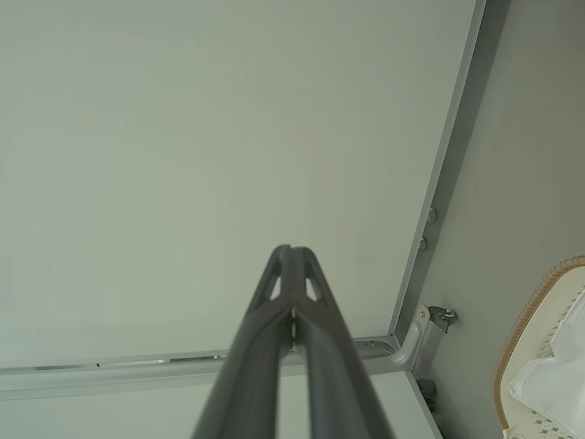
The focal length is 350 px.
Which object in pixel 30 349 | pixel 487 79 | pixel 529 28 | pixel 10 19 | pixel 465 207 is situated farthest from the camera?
pixel 30 349

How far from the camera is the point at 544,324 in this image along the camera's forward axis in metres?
0.430

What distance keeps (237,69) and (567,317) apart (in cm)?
61.1

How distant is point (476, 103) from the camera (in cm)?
71.7

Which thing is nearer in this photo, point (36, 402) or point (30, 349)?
point (36, 402)

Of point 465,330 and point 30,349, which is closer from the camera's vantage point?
point 465,330

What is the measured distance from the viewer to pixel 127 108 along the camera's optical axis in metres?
0.619

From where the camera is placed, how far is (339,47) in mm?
611

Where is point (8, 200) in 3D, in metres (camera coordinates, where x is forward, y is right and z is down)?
(0.657, -0.571, -0.039)

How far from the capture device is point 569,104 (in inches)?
20.28

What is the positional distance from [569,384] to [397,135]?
0.491 m

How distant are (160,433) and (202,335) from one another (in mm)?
258

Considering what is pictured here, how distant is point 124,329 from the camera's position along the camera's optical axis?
0.873m

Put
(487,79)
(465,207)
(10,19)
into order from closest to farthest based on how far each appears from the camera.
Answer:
(10,19) < (487,79) < (465,207)

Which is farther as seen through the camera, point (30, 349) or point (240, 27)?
point (30, 349)

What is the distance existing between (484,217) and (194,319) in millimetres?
725

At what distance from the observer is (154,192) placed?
0.705 m

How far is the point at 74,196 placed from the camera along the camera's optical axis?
67.9cm

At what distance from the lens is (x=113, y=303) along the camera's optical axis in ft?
2.714

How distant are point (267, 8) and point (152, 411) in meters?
0.855

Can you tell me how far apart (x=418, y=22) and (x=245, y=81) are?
31.8 cm

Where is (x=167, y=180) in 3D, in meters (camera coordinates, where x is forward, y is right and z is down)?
(0.698, -0.256, -0.080)

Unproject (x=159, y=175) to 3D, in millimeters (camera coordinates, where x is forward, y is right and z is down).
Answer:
(689, -271, -90)
